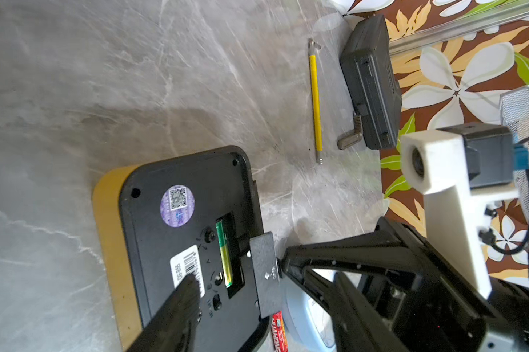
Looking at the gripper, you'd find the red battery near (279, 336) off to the right in this shot.
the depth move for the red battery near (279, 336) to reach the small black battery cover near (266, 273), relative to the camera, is closer
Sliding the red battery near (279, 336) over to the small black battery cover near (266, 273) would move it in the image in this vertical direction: up.
